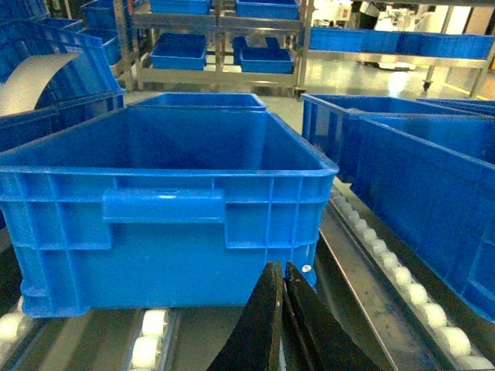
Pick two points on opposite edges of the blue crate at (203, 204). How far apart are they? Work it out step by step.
True size ≈ 29.3 cm
Endpoints: (5, 217), (328, 196)
Size in the image = √((328 − 5)² + (217 − 196)²) = 324 px
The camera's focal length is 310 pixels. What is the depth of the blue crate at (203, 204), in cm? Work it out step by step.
Distance from the camera = focal length × true size ÷ size in the image = 310 × 29.3 ÷ 324 = 28.0 cm
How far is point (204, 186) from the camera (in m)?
0.270
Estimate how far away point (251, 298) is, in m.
0.078
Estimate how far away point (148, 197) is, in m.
0.260
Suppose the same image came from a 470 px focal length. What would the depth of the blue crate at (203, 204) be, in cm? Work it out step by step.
Distance from the camera = focal length × true size ÷ size in the image = 470 × 29.3 ÷ 324 = 42.5 cm
